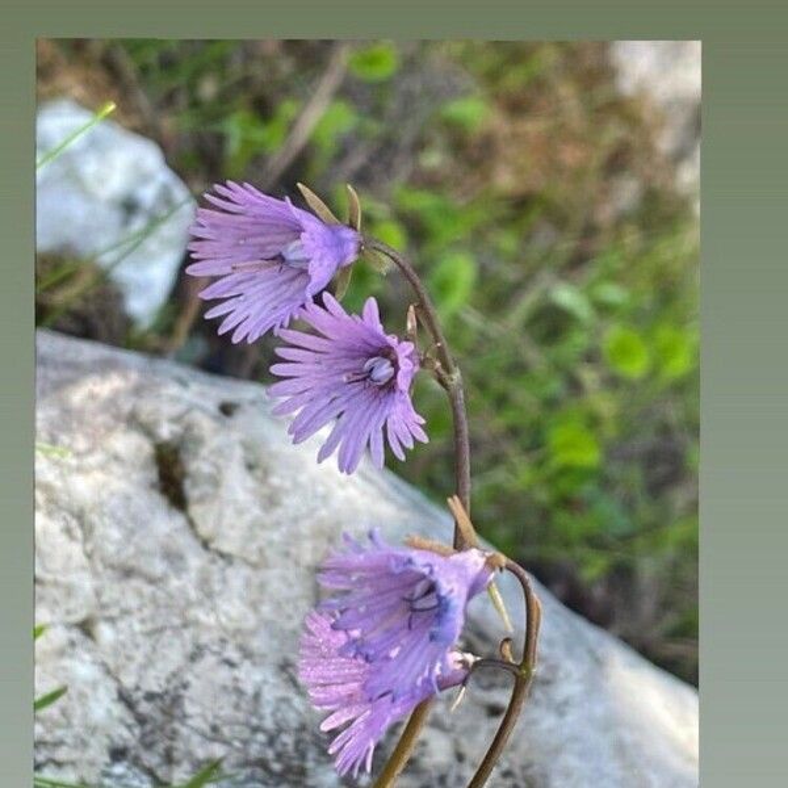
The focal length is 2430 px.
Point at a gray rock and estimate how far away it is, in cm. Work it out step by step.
Position in the image: (112, 204)
Opposite edges: (46, 104), (167, 296)
Apparent size = sqrt((167 - 46)^2 + (296 - 104)^2) = 227 px
Actual size ≈ 4.2 cm
Distance from the camera = focal length * actual size / apparent size = 2430 * 4.2 / 227 = 45.0 cm
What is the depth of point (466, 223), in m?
0.496
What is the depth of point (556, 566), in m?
0.472
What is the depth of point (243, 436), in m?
0.429
